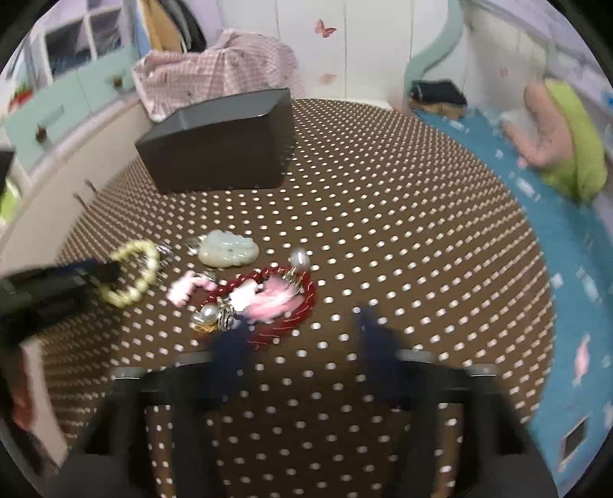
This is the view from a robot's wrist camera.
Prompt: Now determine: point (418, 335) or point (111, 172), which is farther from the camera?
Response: point (111, 172)

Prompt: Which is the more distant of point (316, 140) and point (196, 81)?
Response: point (196, 81)

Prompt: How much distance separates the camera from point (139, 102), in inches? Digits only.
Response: 27.3

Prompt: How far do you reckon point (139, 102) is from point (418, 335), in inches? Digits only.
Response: 47.4

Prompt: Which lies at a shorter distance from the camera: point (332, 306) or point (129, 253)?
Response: point (332, 306)

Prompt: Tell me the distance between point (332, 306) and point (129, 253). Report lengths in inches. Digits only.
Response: 7.3

